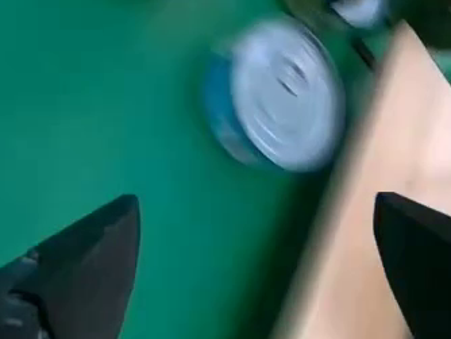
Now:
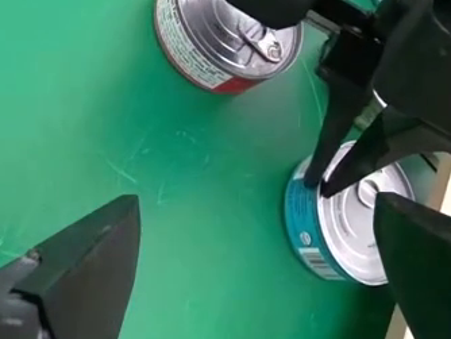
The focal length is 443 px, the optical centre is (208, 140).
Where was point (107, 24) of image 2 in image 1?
out of view
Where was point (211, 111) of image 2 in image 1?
out of view
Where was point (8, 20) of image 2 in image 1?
out of view
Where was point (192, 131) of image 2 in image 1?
[123, 19]
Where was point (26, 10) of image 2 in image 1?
out of view
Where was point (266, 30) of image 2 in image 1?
out of view
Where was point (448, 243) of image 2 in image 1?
on the gripper
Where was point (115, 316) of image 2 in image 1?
on the gripper
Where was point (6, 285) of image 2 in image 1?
on the gripper
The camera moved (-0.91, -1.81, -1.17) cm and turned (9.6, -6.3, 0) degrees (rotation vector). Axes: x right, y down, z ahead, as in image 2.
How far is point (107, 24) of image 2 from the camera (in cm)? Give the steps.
In image 1: out of view, so can't triangulate
Depth by eye ≈ 23.8 cm
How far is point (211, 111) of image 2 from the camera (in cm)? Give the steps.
In image 1: out of view, so can't triangulate
Depth by eye ≈ 26.0 cm
